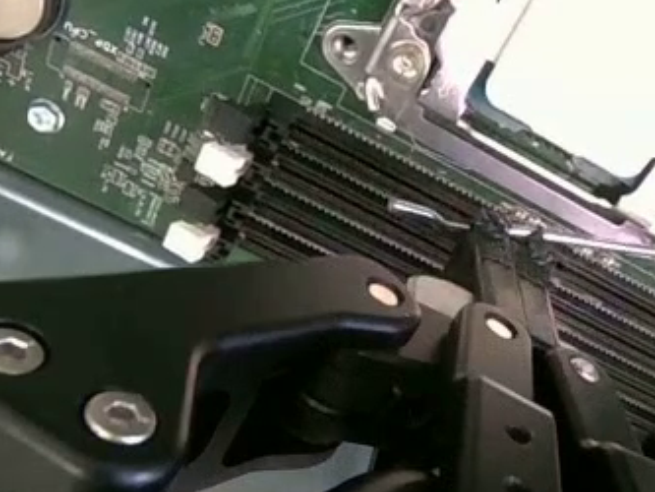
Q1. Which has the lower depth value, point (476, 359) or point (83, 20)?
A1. Point (476, 359).

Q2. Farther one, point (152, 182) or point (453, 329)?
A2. Point (152, 182).

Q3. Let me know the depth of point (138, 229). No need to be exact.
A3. 196 mm.

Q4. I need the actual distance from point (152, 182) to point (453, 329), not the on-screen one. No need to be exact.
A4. 98 mm.

